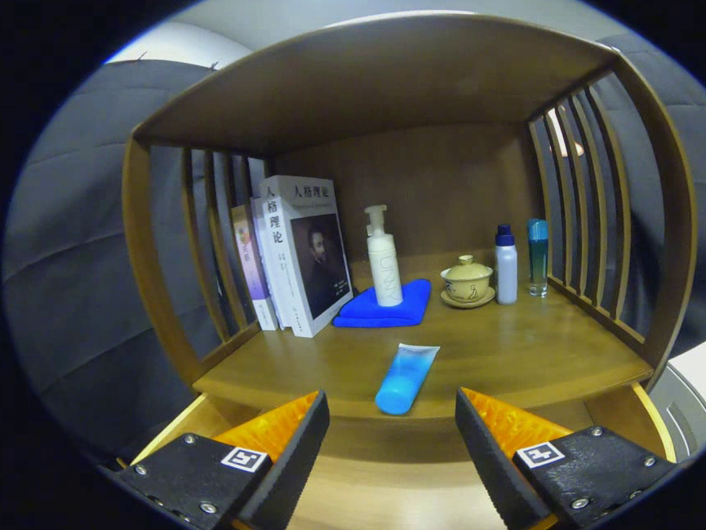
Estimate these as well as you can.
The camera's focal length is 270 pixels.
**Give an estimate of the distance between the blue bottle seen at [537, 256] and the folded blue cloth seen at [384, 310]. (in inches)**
about 10.3 inches

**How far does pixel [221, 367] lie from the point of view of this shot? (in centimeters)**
about 30.9 centimeters

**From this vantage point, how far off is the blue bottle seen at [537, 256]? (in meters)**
about 0.347 meters

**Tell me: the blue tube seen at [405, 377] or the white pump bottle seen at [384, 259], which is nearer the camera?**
the blue tube

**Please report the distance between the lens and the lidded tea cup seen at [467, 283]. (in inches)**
about 14.1 inches

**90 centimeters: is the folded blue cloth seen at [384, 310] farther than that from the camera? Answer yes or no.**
no

